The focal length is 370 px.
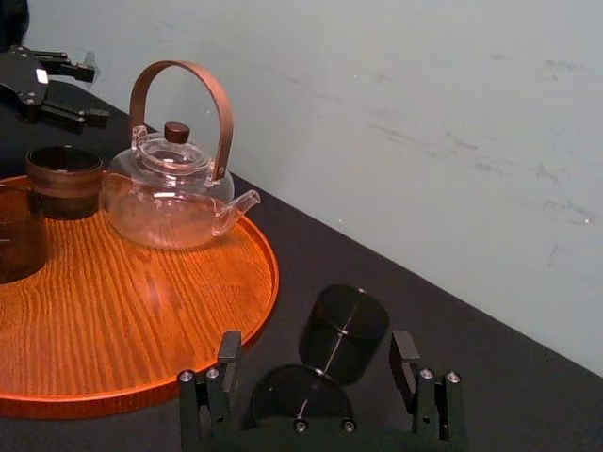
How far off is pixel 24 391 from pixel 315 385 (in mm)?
191

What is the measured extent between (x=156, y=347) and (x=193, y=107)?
0.488 m

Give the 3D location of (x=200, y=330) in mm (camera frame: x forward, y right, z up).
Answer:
(324, -90, -86)

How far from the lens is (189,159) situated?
0.391 m

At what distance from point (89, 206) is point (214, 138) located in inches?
11.62

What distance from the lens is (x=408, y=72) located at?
45.4 cm

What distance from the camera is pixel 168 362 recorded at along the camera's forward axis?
28.8 cm

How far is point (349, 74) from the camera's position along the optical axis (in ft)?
1.623

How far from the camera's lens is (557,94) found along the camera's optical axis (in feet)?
1.262

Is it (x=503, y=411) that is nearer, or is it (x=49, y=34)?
(x=503, y=411)

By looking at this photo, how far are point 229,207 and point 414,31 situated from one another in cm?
30.2

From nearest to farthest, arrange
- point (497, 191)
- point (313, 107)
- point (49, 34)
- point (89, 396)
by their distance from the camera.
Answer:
point (89, 396), point (497, 191), point (313, 107), point (49, 34)

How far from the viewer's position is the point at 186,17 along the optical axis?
611 mm

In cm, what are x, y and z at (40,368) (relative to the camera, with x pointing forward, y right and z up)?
(25.5, -18.2, -9.5)

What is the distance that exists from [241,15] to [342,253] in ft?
1.273

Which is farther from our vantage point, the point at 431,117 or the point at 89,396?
the point at 431,117

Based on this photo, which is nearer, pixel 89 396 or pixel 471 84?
pixel 89 396

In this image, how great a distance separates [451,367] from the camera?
1.219 ft

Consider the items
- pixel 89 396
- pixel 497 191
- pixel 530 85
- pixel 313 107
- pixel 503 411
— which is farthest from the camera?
pixel 313 107

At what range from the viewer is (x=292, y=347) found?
1.119 feet

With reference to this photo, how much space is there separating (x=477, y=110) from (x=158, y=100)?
0.562 metres

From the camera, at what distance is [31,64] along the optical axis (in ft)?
1.234

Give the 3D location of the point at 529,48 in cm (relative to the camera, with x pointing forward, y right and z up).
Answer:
(38.5, 23.7, 19.2)
